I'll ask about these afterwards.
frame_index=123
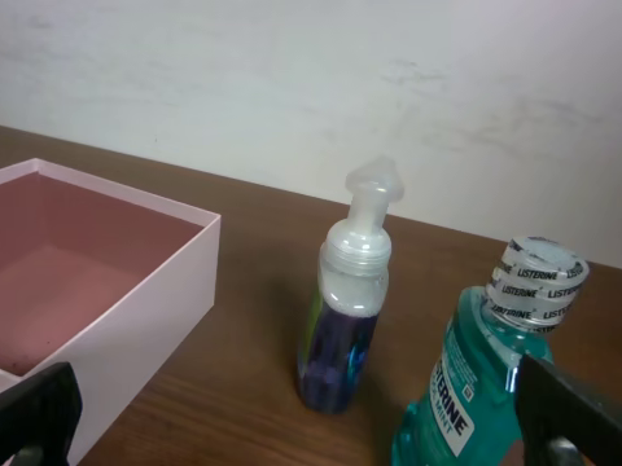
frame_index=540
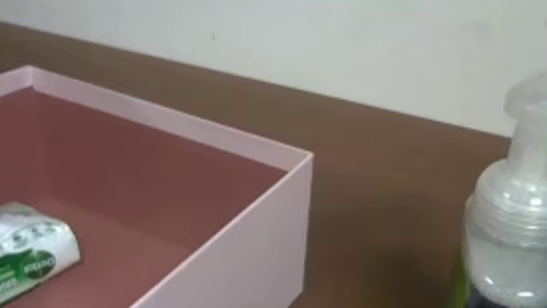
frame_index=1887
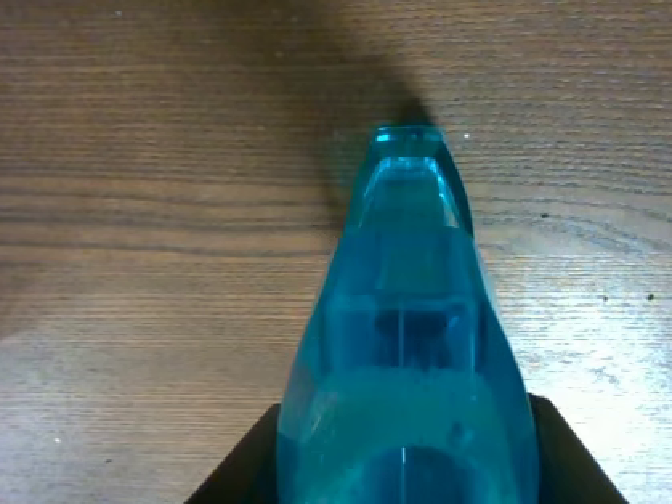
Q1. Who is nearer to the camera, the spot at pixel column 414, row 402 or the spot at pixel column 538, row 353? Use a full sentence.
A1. From the camera's viewpoint, the closer of the spot at pixel column 414, row 402 and the spot at pixel column 538, row 353 is the spot at pixel column 414, row 402.

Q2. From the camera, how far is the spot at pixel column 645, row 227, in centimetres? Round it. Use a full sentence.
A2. The spot at pixel column 645, row 227 is at a depth of 18 centimetres.

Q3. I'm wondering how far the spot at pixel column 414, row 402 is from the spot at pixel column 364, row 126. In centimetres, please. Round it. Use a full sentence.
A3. The straight-line distance between the spot at pixel column 364, row 126 and the spot at pixel column 414, row 402 is 13 centimetres.

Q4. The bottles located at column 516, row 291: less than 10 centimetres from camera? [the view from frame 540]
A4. Nope.

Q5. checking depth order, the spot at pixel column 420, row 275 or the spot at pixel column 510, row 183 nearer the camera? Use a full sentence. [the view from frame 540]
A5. Checking the spot at pixel column 420, row 275 against the spot at pixel column 510, row 183, the one with less depth is the spot at pixel column 510, row 183.

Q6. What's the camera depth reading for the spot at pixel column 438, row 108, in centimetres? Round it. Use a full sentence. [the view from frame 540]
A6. Seen from the camera, the spot at pixel column 438, row 108 lies at a depth of 62 centimetres.

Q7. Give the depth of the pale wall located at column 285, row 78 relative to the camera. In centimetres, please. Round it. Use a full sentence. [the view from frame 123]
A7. The estimated depth of the pale wall located at column 285, row 78 from the camera is 57 centimetres.

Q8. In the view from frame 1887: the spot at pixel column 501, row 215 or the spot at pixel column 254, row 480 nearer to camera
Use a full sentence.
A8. In the depth comparison of the spot at pixel column 501, row 215 and the spot at pixel column 254, row 480, the closer one is the spot at pixel column 254, row 480.

